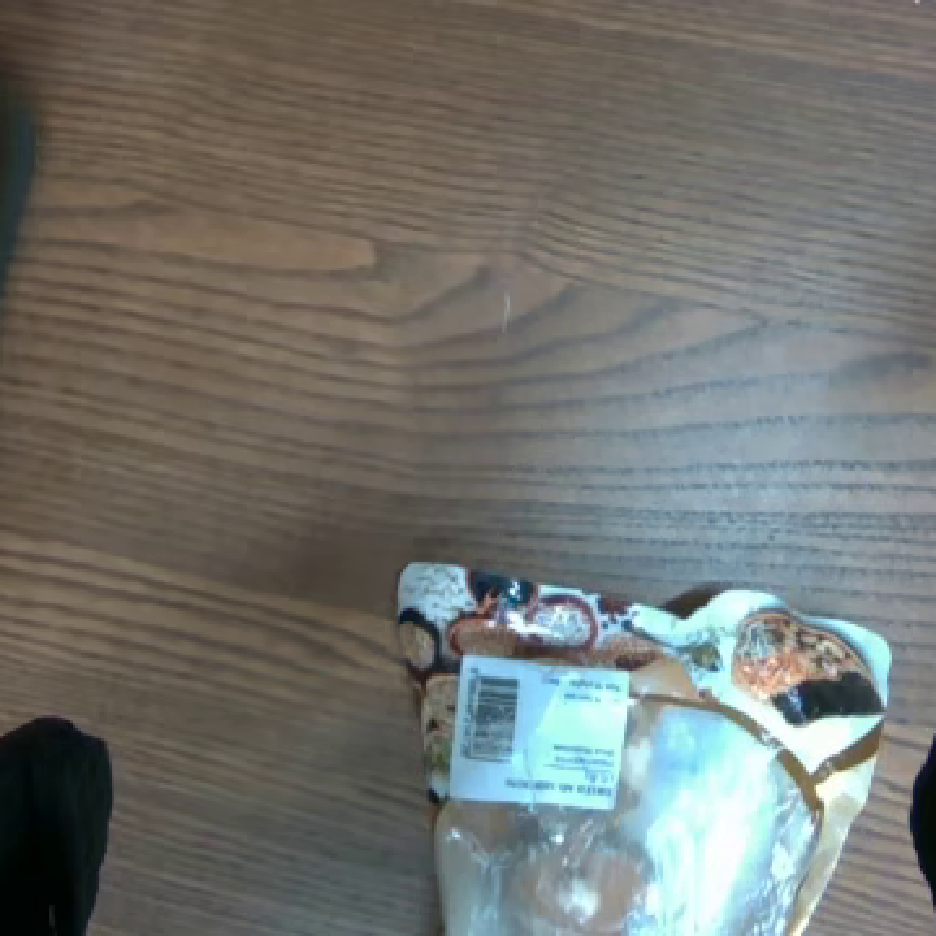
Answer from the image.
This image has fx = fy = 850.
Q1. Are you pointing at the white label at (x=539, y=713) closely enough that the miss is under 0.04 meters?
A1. no

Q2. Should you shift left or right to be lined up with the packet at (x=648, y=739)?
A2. right

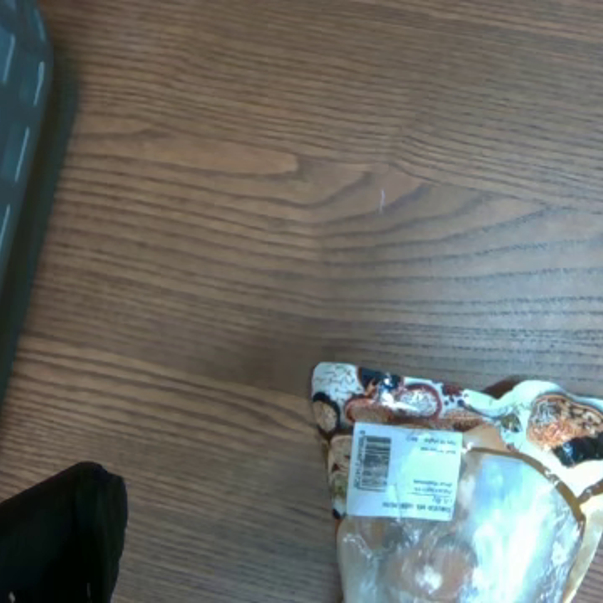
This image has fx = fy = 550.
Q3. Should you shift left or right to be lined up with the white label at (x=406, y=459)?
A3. right

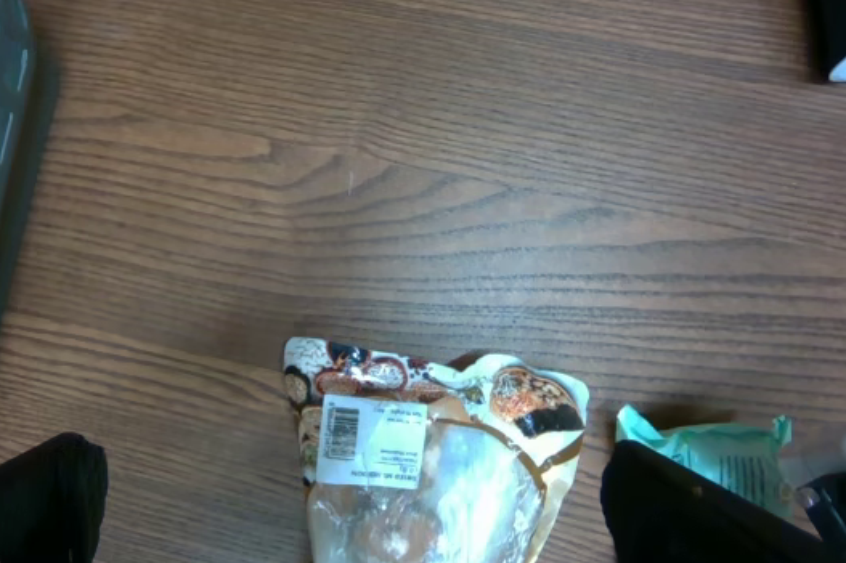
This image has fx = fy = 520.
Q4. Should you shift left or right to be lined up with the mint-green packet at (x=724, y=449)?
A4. right

